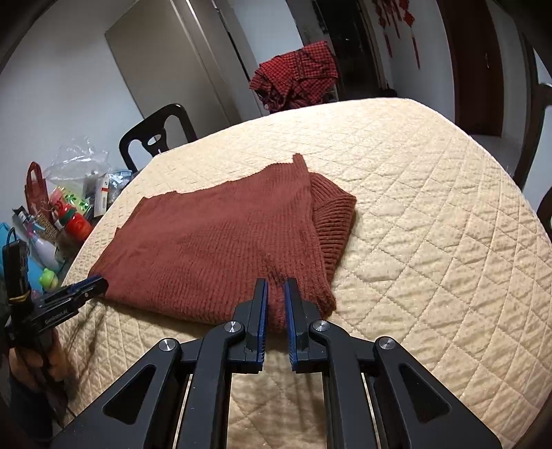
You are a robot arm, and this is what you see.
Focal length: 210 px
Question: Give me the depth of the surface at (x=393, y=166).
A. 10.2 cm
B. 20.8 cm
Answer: B.

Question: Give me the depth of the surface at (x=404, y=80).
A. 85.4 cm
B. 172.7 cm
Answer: B.

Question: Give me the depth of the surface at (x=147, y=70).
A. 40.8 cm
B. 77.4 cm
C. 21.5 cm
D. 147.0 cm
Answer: B.

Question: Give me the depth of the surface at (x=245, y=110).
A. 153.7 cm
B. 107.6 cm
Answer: B.

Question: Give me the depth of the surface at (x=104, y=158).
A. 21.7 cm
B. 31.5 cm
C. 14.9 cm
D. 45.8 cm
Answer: D.

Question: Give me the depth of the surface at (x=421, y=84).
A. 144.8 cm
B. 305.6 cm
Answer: A.

